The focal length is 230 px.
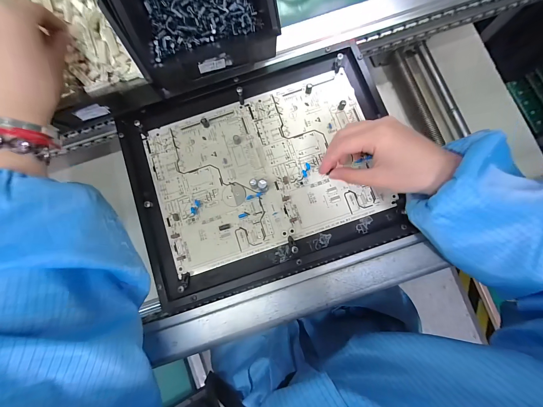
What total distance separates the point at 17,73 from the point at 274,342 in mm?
449

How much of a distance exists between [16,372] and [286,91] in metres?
0.36

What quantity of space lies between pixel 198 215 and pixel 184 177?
0.176 ft

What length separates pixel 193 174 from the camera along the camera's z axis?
0.994ft

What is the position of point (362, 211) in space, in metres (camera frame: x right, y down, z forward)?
(0.112, 0.010, 0.287)

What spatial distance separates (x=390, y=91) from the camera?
1.398ft

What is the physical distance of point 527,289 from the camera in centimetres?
21.7

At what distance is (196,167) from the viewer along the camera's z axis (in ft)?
1.00

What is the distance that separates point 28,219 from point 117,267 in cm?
7.5

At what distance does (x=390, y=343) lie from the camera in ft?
0.83

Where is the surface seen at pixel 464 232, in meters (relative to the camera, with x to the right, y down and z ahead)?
(0.170, 0.025, 0.205)

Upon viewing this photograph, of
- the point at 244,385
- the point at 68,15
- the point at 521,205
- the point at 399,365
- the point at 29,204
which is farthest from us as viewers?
the point at 244,385

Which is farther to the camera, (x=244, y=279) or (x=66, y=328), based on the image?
(x=244, y=279)

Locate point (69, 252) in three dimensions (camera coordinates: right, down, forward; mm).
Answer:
(-158, 39, 182)

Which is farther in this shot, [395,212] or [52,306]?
[395,212]

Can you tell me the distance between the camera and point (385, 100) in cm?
43.2

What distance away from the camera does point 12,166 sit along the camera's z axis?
0.591ft

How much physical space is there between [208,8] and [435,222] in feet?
1.20

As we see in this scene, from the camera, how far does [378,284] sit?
264mm

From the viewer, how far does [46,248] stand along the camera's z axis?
17.0cm

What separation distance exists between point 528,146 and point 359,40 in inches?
14.12

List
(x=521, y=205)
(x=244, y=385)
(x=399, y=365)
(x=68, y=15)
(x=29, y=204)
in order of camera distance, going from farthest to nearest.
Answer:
(x=244, y=385)
(x=68, y=15)
(x=399, y=365)
(x=521, y=205)
(x=29, y=204)
